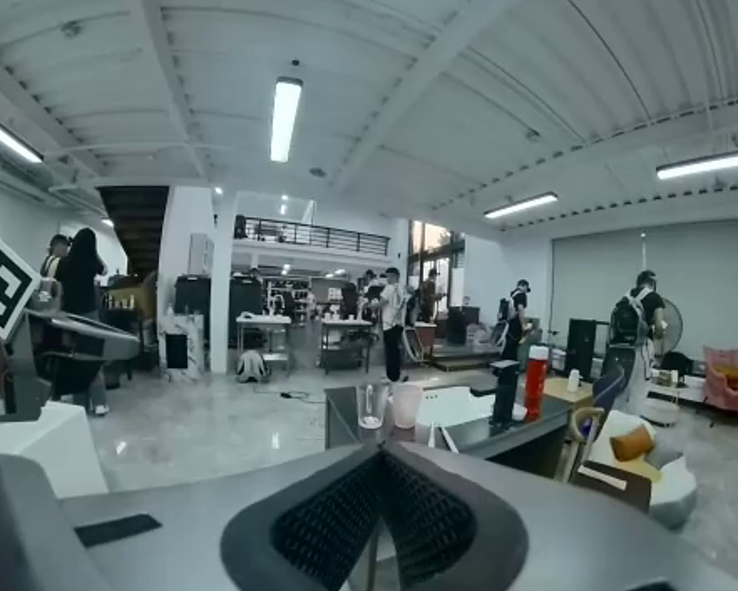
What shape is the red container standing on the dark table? A tall cylinder
When you look at this photo, can you tell me which of the two, the railed mezzanine at (313, 241) or the point at (178, 466), is positioned farther away from the camera that took it? Use a full sentence. Comparing the railed mezzanine at (313, 241) with the point at (178, 466), the object at greater depth is the railed mezzanine at (313, 241).
Estimate the distance from the camera to the point at (163, 218). Measure in m. Use a full sentence. By my estimate, the point at (163, 218) is 3.20 m from the camera.
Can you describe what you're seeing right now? I see a wide-angle view of a large, bright indoor workspace with several people standing around, desks and tables, assorted chairs, and an upper level at the back.
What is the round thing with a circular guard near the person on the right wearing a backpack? It is a large fan.
